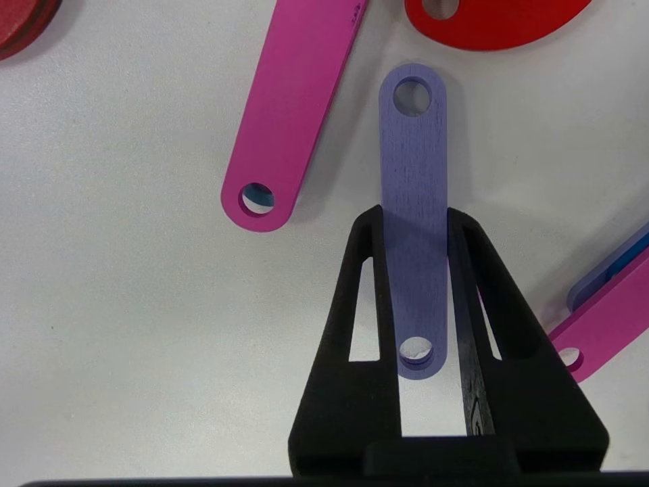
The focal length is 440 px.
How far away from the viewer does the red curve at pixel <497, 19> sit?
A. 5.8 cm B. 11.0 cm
B
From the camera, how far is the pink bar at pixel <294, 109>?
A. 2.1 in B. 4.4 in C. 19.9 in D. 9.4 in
B
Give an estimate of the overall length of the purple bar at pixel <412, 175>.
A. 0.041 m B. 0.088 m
B
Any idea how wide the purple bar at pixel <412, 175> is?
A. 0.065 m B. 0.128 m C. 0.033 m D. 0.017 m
D
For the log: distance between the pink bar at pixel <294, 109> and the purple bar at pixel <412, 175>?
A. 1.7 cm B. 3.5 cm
B
